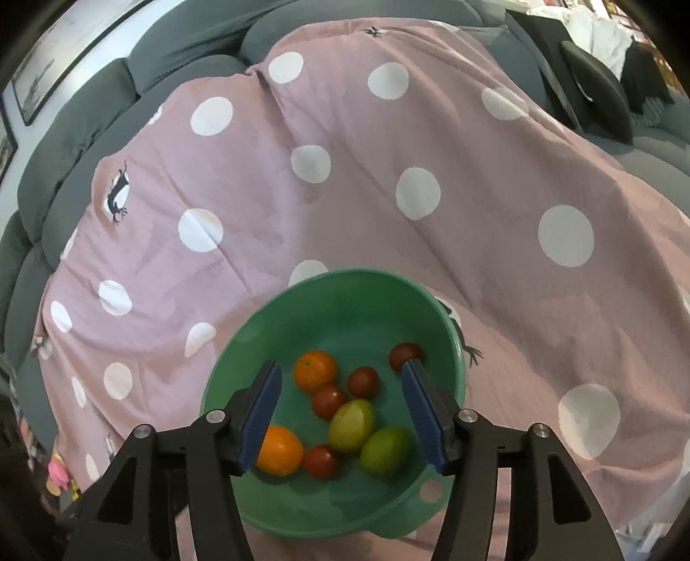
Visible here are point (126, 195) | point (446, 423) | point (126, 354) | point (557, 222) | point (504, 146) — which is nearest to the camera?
point (446, 423)

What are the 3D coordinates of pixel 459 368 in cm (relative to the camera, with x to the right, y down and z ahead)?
(5.9, 3.7, 12.4)

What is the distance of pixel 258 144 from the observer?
33.0 centimetres

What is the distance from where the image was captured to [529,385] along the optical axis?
0.581 ft

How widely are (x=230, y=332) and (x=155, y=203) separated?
0.228 meters

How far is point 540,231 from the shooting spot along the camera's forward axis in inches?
8.85

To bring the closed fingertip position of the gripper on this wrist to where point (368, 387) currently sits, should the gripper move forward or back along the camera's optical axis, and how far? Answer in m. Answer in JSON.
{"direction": "forward", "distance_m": 0.077}

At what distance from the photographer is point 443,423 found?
0.072m

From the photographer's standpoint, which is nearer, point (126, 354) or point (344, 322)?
point (344, 322)

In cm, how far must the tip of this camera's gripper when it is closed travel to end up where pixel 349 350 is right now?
12.7

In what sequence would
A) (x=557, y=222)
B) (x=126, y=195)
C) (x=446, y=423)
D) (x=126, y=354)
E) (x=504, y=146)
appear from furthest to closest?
(x=126, y=354)
(x=126, y=195)
(x=504, y=146)
(x=557, y=222)
(x=446, y=423)

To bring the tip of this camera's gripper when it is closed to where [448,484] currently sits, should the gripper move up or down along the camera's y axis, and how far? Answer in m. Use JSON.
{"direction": "down", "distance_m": 0.049}

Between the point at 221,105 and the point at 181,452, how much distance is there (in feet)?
1.379

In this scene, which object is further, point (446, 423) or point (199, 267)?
point (199, 267)

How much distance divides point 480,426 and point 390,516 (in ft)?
0.217

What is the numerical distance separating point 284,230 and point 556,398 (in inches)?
15.73

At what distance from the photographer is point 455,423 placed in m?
0.072

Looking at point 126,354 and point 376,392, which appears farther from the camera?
point 126,354

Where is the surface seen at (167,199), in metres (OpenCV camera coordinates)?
(-0.254, -0.139, 0.305)

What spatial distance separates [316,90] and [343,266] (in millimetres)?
284

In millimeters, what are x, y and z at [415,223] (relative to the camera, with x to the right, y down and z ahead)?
(90, -91, 319)

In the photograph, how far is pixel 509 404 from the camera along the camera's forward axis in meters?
0.173

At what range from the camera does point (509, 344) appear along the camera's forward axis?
0.710 feet

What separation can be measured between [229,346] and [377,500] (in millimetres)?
183

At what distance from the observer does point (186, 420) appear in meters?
0.300

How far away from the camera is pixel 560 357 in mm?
173

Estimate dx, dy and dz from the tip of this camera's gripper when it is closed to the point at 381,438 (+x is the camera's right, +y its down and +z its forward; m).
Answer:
(0.024, 0.059, 0.030)
